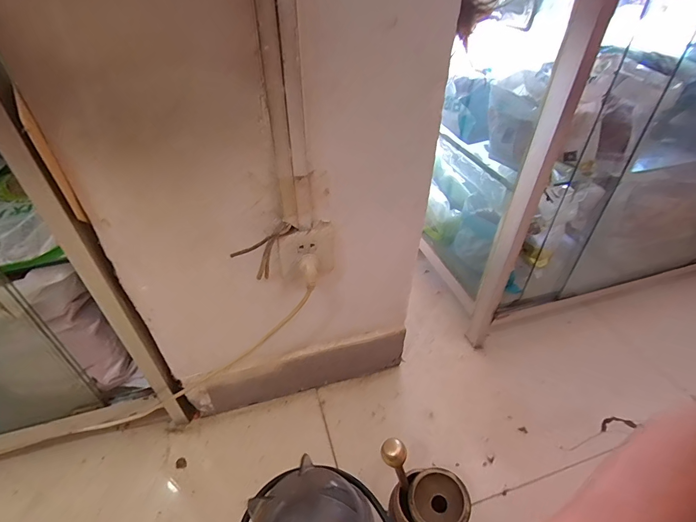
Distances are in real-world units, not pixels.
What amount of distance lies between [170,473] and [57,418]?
0.22 metres

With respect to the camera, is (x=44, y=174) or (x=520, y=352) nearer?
(x=44, y=174)

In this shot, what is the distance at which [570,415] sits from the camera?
0.78m

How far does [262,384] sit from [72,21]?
2.081 ft

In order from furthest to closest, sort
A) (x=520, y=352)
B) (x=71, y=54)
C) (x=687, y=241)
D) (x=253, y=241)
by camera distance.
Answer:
(x=687, y=241)
(x=520, y=352)
(x=253, y=241)
(x=71, y=54)

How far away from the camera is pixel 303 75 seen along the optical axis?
16.29 inches

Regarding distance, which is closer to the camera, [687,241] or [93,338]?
[93,338]

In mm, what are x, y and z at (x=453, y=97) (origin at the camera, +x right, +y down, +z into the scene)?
(234, -364, 804)

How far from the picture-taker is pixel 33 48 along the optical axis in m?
0.34

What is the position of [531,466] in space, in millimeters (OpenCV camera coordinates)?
(355, 397, 700)

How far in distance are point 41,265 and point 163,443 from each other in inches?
16.78

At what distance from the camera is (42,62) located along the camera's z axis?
13.53 inches

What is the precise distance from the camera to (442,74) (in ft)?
1.52

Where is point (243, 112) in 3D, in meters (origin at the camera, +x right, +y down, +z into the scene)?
(-0.125, -0.177, 0.432)

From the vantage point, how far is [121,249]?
0.49 m

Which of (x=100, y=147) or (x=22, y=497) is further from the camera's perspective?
(x=22, y=497)

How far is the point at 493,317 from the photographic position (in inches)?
33.05

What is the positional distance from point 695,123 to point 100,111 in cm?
123.3

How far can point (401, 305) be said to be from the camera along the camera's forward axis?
0.73 meters

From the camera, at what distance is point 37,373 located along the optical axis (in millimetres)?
601

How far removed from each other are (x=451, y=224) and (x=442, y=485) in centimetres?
59.8

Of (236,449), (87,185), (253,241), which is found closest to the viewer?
(87,185)

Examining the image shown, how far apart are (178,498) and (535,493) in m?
0.65
